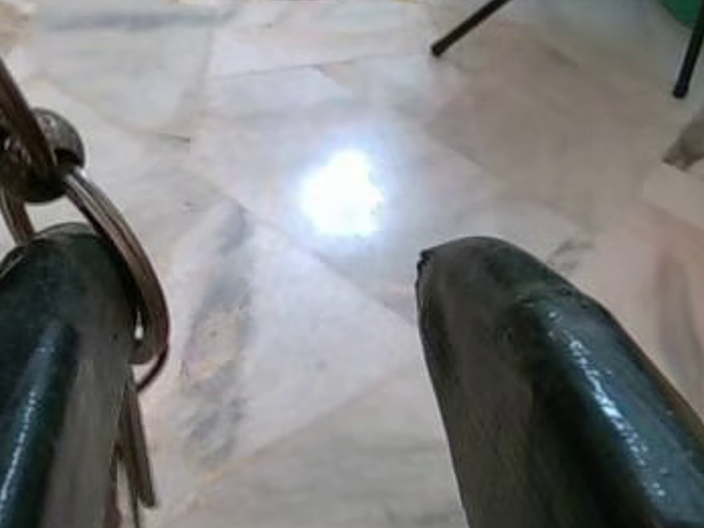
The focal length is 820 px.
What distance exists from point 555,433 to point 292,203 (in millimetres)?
1094

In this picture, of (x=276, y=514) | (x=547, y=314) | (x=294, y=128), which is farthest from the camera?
(x=294, y=128)

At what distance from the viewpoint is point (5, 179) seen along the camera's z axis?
0.09 metres

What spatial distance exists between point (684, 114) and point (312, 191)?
0.68 meters

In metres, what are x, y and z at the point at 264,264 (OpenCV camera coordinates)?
(-0.120, -0.001, 1.080)

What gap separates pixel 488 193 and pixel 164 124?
49.7 cm

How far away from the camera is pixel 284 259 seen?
1091 mm

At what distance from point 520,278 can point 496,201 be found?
116.1 centimetres

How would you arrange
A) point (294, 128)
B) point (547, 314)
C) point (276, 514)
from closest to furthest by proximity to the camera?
point (547, 314), point (276, 514), point (294, 128)

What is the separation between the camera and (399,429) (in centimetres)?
97.9

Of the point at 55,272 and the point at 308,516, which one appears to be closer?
the point at 55,272

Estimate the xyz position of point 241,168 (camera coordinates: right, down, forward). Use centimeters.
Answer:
(-16.3, -14.0, 117.7)

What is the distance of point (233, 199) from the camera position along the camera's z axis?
3.737ft

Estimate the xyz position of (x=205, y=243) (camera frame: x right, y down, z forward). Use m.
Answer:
(-0.200, -0.028, 1.084)

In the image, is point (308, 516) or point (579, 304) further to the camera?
point (308, 516)

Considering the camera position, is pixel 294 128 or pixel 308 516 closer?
pixel 308 516

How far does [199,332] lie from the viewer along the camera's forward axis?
3.286ft

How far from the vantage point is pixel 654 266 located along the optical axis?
1200 millimetres

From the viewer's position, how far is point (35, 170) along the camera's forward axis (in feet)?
0.30

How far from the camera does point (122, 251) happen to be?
3.94 inches

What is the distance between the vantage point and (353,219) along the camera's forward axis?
1154 mm

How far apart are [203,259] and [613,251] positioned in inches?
22.88
